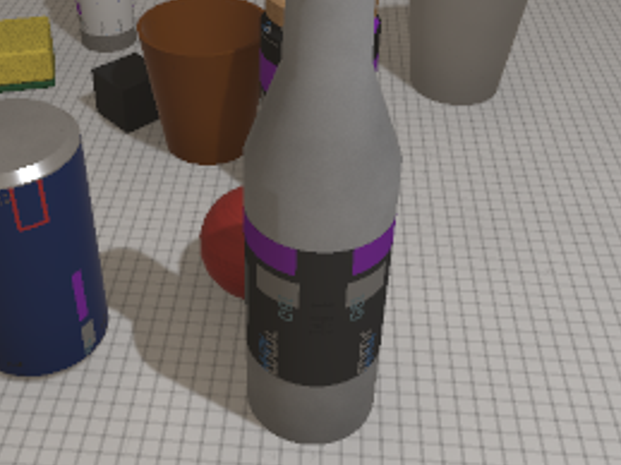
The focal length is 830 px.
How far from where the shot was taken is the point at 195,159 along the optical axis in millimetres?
532

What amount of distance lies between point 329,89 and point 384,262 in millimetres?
82

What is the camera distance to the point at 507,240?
1.610 ft

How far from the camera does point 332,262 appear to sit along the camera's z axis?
0.309 m

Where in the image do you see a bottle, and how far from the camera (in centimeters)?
(320, 188), 28.9 centimeters

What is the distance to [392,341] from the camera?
1.408ft

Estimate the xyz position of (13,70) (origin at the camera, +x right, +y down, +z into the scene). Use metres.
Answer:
(-0.217, -0.118, 0.584)

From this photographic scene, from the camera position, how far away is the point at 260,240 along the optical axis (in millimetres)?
316

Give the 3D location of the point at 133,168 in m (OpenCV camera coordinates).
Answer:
(-0.115, -0.041, 0.530)

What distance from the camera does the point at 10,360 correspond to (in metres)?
0.389

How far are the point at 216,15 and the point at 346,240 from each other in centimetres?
28.4

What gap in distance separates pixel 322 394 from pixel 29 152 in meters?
0.158

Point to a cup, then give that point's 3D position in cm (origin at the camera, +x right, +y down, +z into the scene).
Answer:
[207, 85], at (-6.2, -8.8, 48.5)

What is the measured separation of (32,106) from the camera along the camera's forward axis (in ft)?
1.182

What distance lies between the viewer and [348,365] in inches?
13.84
